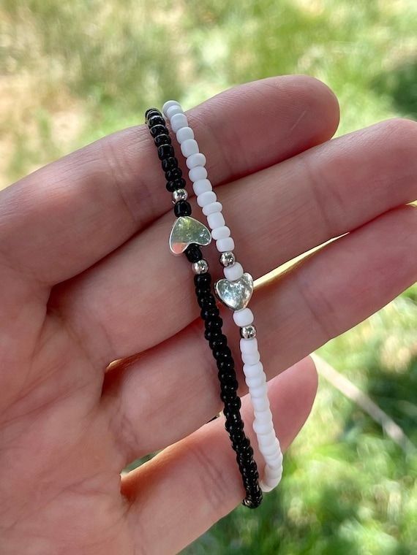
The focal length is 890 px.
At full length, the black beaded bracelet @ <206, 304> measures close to 7.6 centimetres.
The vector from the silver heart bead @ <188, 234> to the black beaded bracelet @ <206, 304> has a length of 1.3 centimetres.
